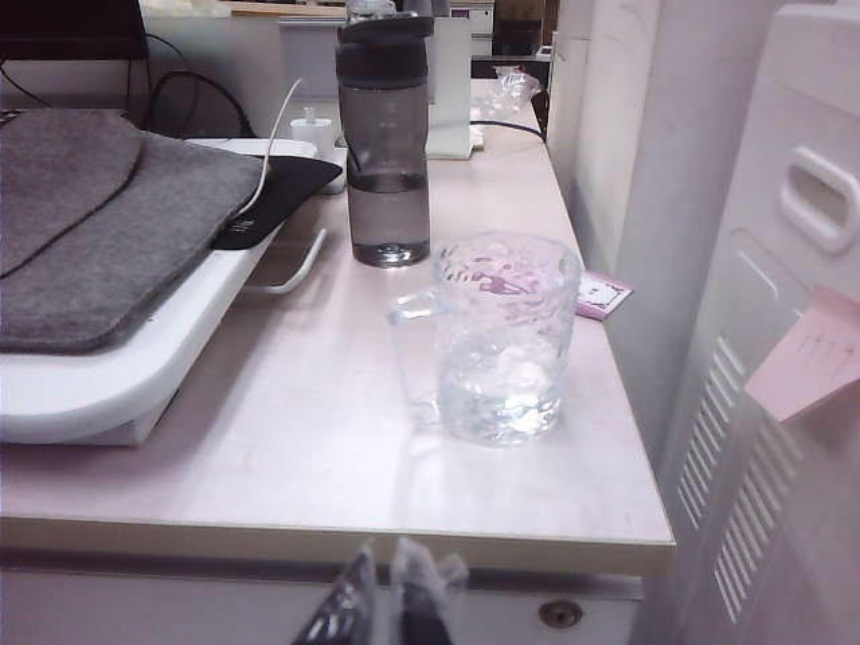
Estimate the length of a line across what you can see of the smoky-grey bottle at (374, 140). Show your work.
Real size ≈ 6.5 cm
Opposite edges: (345, 140), (426, 141)
Size in the image = √((426 − 345)² + (141 − 140)²) = 81 px
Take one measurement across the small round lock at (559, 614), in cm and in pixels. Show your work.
Real size ≈ 2.5 cm
Opposite edges: (538, 614), (582, 614)
Size in the image = 582 − 538 = 44 px
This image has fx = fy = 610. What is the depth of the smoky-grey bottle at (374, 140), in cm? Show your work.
Depth = focal length × real size ÷ size in the image = 610 × 6.5 ÷ 81 = 49.0 cm
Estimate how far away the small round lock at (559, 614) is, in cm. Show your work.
Depth = focal length × real size ÷ size in the image = 610 × 2.5 ÷ 44 = 34.7 cm
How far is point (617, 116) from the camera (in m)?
0.571
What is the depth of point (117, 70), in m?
0.708
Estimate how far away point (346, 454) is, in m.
0.335
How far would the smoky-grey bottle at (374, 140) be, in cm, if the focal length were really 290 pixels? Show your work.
Depth = focal length × real size ÷ size in the image = 290 × 6.5 ÷ 81 = 23.3 cm
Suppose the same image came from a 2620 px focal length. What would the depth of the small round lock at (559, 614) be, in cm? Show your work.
Depth = focal length × real size ÷ size in the image = 2620 × 2.5 ÷ 44 = 148.9 cm
